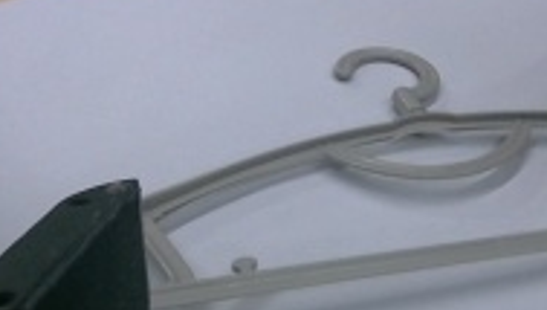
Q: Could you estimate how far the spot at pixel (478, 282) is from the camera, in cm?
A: 28 centimetres, roughly.
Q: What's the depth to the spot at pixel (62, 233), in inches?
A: Maybe 3 inches.
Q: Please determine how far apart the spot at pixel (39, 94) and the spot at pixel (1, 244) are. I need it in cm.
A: Just about 11 centimetres.
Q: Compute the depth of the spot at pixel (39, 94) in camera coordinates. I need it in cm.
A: Maybe 37 centimetres.
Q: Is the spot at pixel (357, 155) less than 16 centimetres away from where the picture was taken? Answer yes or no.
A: No.
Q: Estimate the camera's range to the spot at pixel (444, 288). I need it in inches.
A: 11 inches.
